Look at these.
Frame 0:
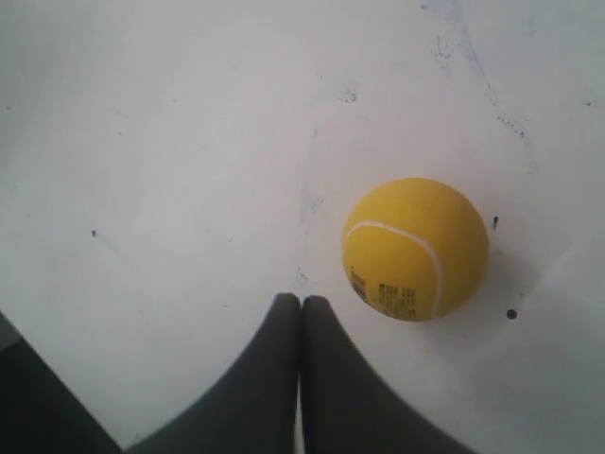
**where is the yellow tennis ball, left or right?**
right

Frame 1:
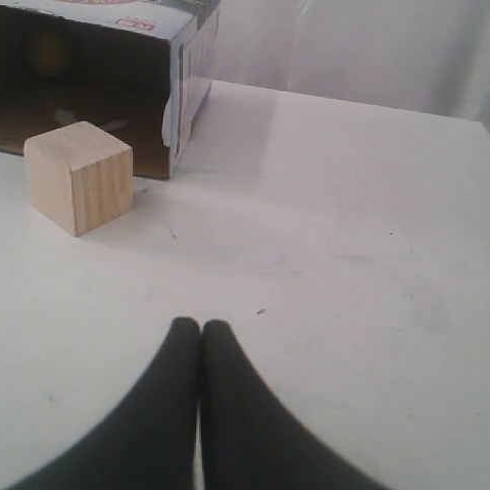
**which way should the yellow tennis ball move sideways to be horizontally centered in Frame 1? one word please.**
right

